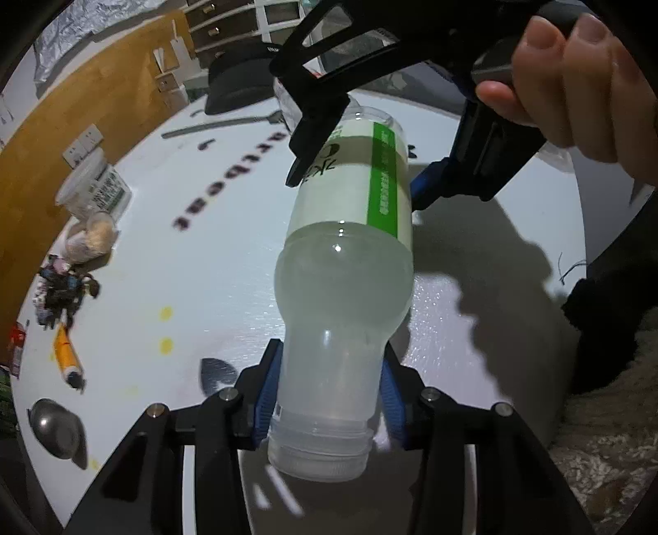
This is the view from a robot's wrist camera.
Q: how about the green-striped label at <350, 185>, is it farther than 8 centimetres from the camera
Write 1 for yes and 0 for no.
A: 1
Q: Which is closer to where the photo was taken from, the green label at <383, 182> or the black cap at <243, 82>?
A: the green label
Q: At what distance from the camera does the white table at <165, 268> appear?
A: 18 centimetres
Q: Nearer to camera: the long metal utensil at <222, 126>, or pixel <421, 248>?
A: pixel <421, 248>
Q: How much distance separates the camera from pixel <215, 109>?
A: 31 centimetres
